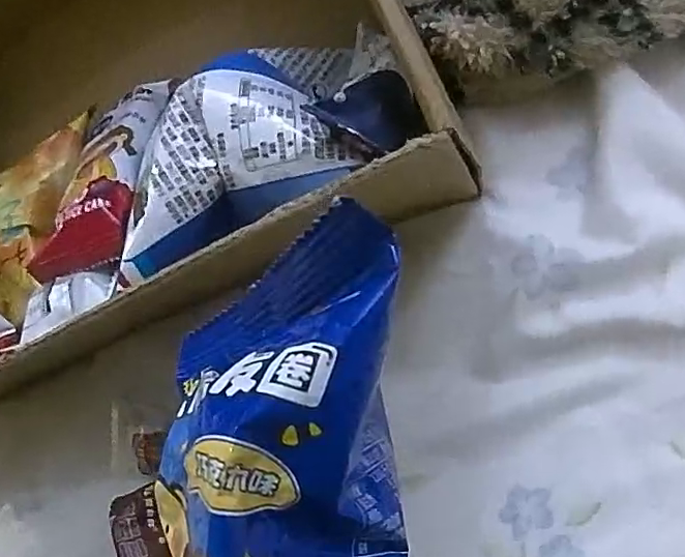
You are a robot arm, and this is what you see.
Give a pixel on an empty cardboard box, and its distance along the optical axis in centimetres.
Not visible
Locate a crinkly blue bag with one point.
<291, 490>
